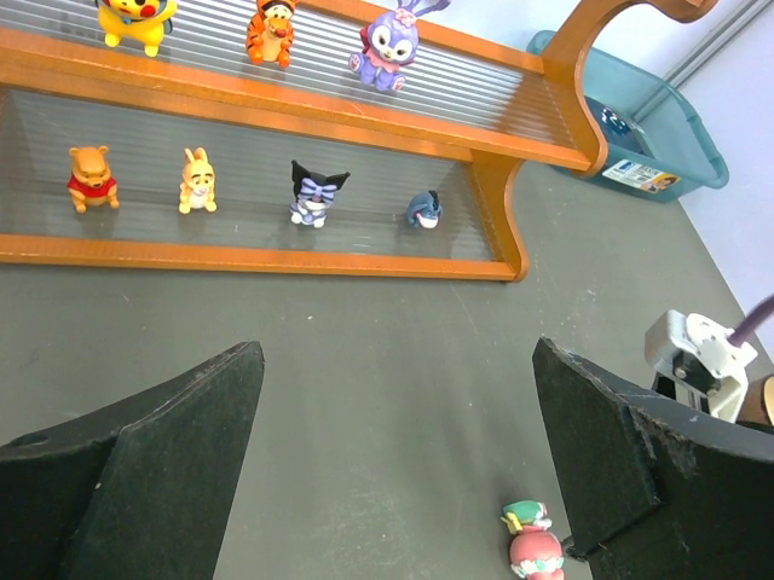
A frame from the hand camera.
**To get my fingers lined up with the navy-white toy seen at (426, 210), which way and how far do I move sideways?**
Right 2.9 centimetres

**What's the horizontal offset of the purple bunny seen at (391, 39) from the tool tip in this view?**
Left 0.5 centimetres

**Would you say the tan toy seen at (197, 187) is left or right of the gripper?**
Left

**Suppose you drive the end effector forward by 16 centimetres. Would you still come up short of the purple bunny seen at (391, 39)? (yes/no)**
Yes

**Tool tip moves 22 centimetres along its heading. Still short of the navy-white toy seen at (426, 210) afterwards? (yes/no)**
Yes

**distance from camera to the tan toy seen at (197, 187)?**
Approximately 37.6 centimetres

